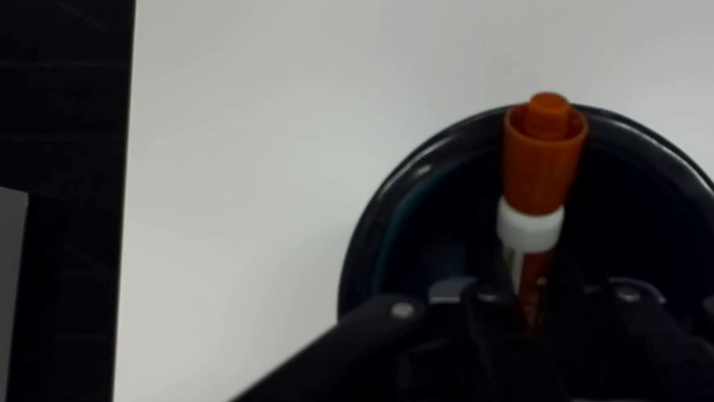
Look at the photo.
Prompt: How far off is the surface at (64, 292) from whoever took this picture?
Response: roughly 100.1 cm

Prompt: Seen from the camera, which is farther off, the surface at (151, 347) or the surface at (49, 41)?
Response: the surface at (49, 41)

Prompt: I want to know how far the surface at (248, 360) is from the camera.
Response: roughly 23.8 cm

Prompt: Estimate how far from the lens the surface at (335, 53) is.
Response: roughly 25.1 cm

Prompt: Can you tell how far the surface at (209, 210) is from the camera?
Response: roughly 24.8 cm

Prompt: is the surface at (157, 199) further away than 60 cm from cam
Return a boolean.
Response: false

